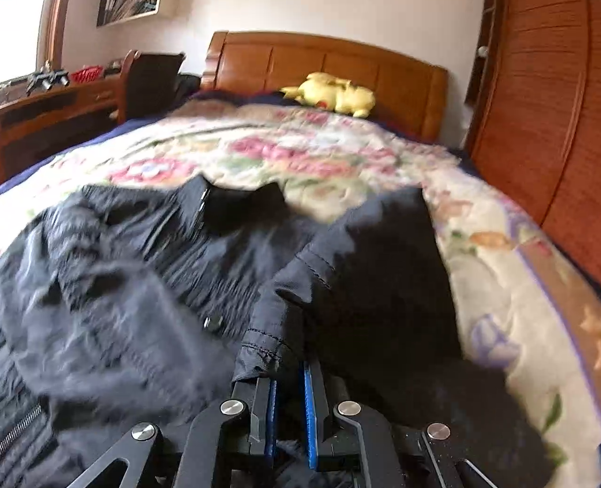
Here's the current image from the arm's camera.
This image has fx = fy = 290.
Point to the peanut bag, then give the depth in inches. Not in view.
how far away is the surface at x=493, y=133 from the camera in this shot 43.8 inches.
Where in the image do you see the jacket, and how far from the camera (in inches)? x=129, y=287, 9.0 inches
